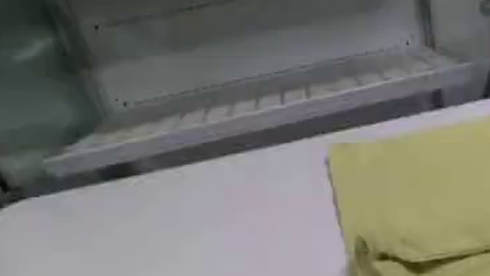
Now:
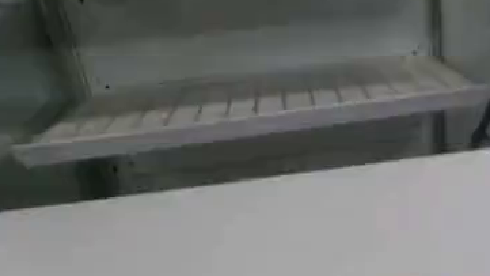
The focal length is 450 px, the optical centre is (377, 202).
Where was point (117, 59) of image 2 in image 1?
[132, 77]
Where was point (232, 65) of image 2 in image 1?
[237, 73]
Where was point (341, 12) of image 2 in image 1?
[333, 12]
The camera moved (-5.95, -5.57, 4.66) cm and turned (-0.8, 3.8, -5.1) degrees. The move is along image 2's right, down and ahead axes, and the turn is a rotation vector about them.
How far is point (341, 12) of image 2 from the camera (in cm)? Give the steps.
Match in image 1: (333, 12)
Lens distortion: small
With the camera's turn undone = (333, 12) rotated by (0.8, -3.8, 5.1) degrees = (320, -1)
Shift in x = 320 - 341 = -21 px
Pixels from centre = 320 - 377 = -57 px
Depth = (focal length · move right - pixels from centre · move ahead) / shift = (450 · (-5.95) - (-57) · 4.66) / (-21) = (-2677.5 - (-265.62)) / (-21) = -2411.88 / (-21) = 114.9 cm
